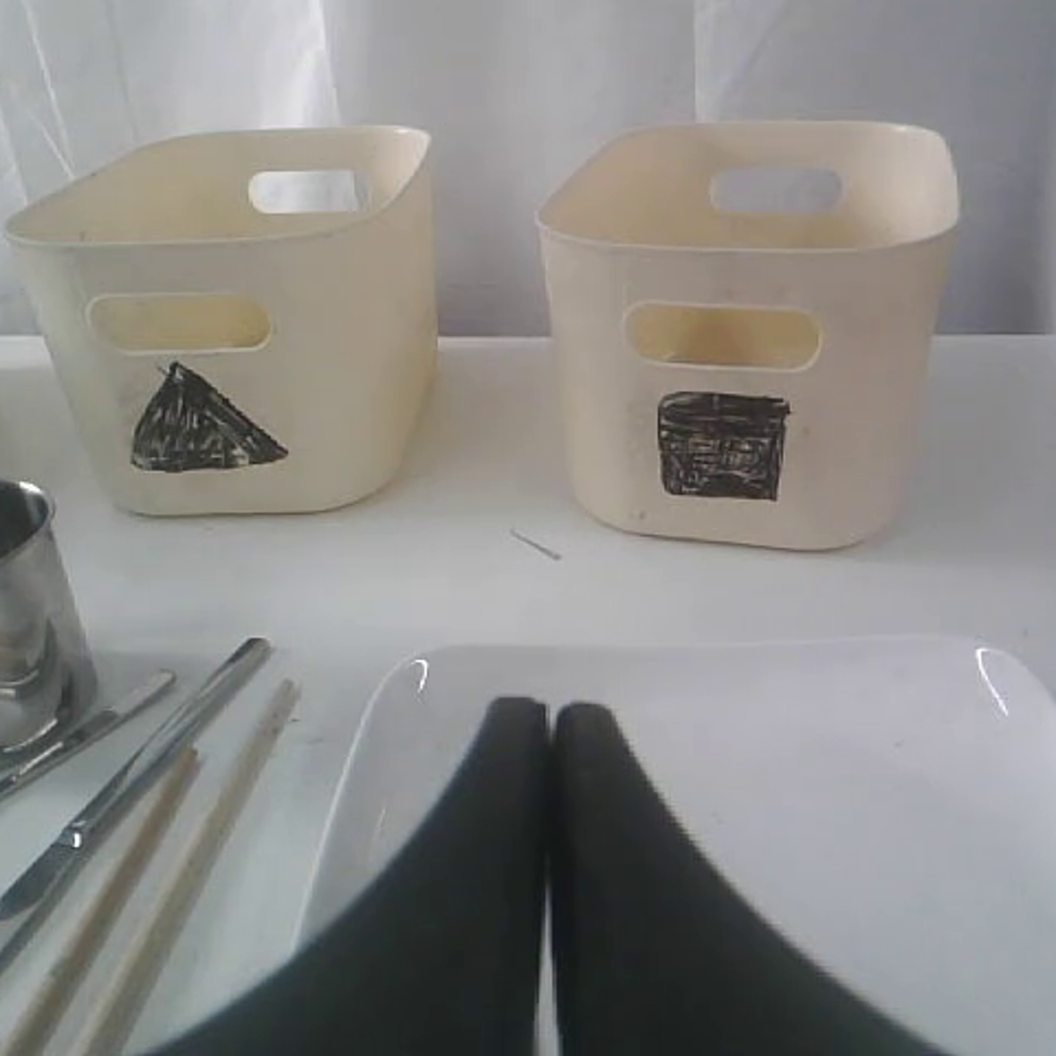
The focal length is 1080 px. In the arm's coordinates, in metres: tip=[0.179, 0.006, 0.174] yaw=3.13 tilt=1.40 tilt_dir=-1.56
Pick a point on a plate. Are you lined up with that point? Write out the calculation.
Plate: at (839, 837)
Where the gripper would land if lowered vertically: below the image
Error right in the image ≈ 0.080 m
Error up in the image ≈ 0.163 m
Image right, in the arm's axes = (cos(yaw), sin(yaw)) = (cos(3.13), sin(3.13)) = (-1.000, 0.012)
Image up, in the arm's axes = (-sin(yaw), cos(yaw)) = (-0.012, -1.000)
Move = error right * image right + error up * image up = 0.080 * (-1.000, 0.012) + 0.163 * (-0.012, -1.000) = (-0.082, -0.162) m
Target = tip + move = (0.179, 0.006) + (-0.082, -0.162) = (0.097, -0.156) m
Length of the move = sqrt((-0.082)^2 + (-0.162)^2) = 0.182 m
Lined up (within 0.02 m)? 0.182 >= 0.02, so no
